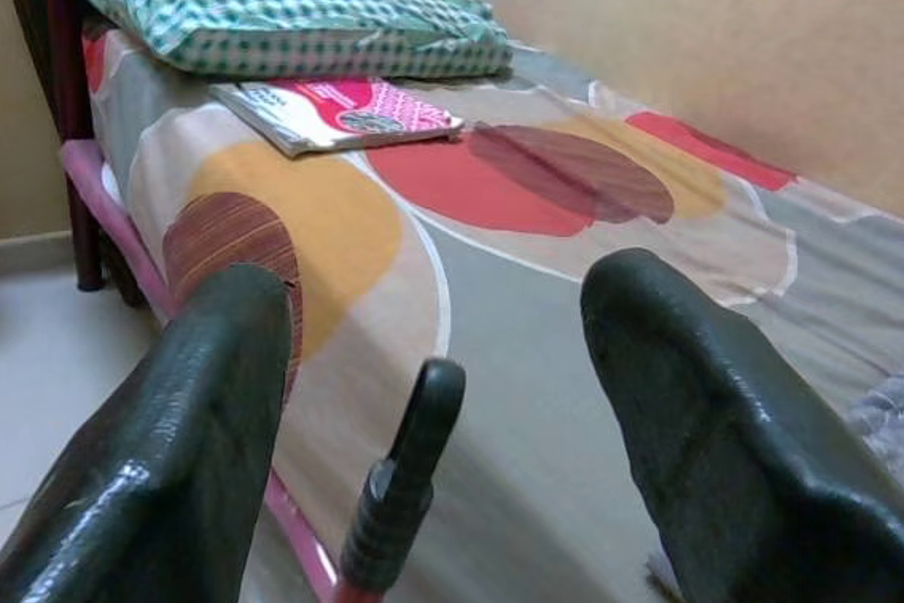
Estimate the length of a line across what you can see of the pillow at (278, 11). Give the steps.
Physical size ≈ 64.0 cm
Opposite edges: (89, 0), (501, 25)
Size in the image = √((501 - 89)² + (25 - 0)²) = 413 px
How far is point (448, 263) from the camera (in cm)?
59.5
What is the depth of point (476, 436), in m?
0.439
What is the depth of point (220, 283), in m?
0.092
